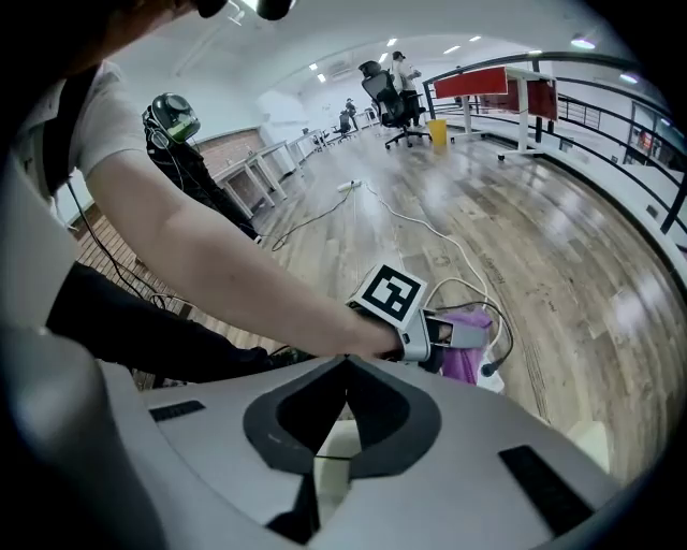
### the surface at (249, 227) further than 2.9 m from cam
Yes or no?
no

### Distance of the cloth at (464, 355) from the lens in metres? Round it.
0.17

### Estimate the distance that separates the cloth at (464, 355) and the surface at (303, 216). (Unit: metres) Round it.
1.49

